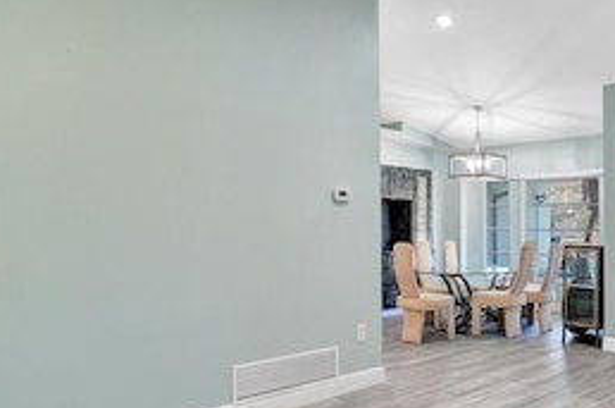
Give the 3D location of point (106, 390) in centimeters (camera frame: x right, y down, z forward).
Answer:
(-102, 105, 344)

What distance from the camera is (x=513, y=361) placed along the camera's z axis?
481 cm

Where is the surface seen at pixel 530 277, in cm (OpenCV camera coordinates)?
(273, 90, 613)

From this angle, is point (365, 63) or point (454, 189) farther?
point (454, 189)

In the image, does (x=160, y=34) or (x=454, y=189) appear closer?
(x=160, y=34)

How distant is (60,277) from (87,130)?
0.81 metres

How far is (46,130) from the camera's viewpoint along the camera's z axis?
3431 mm

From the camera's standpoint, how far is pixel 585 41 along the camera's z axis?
4394mm

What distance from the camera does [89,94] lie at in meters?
3.51

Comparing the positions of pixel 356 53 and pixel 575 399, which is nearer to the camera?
pixel 575 399

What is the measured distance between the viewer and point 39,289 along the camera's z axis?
337 centimetres

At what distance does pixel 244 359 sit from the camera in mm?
3776

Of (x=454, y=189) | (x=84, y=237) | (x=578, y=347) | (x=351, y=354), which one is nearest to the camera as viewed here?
(x=84, y=237)

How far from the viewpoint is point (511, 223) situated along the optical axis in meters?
8.68

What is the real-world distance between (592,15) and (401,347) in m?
3.77

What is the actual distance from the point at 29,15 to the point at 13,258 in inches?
49.6

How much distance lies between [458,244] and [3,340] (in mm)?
7156

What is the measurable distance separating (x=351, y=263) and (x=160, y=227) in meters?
1.32

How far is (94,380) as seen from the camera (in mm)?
3424

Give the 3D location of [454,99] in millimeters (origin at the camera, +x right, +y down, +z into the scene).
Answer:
(1914, -1321, 6728)

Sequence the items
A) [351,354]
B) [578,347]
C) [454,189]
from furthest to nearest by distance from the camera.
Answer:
1. [454,189]
2. [578,347]
3. [351,354]

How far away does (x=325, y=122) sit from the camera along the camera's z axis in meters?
4.14

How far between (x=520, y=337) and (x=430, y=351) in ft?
4.24
